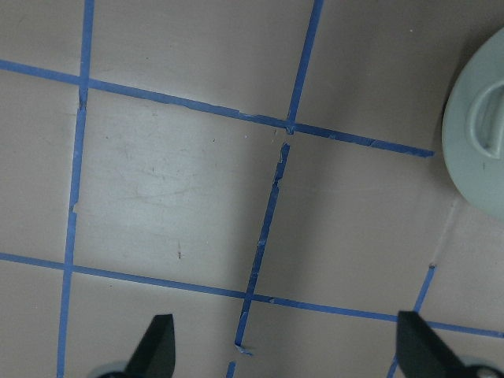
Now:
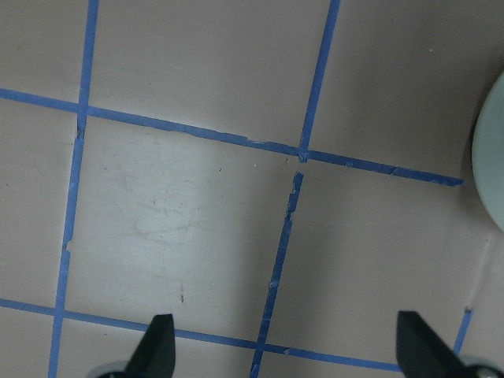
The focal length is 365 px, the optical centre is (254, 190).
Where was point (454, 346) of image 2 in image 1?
[418, 298]
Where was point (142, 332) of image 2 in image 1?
[144, 284]
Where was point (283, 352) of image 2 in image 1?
[268, 301]
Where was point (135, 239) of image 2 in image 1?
[136, 202]
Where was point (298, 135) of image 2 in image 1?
[285, 108]
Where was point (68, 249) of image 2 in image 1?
[74, 211]
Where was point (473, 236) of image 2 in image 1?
[440, 202]
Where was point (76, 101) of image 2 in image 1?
[78, 75]
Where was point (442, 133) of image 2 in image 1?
[418, 109]
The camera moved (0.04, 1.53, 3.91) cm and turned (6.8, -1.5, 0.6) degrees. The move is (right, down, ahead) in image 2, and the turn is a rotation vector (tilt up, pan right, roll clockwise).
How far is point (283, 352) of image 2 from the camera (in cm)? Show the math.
In image 1: (268, 301)
Lens distortion: small
Without the rotation = (268, 301) rotated by (-6.8, 1.5, -0.6) degrees = (280, 350)
Parallax in x = 280 - 283 = -3 px, too small to triangulate
Depth ≈ 44.1 cm
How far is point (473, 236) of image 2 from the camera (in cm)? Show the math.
In image 1: (440, 202)
Lens distortion: small
Without the rotation = (440, 202) rotated by (-6.8, 1.5, -0.6) degrees = (455, 244)
Parallax in x = 455 - 473 = -18 px
Pixels from centre = 455 - 254 = 201 px
Depth = (focal length * move right - pixels from centre * move ahead) / parallax = (365 * 0.04 - 201 * 3.91) / (-18) = (14.6 - 785.91) / (-18) = -771.31 / (-18) = 42.9 cm
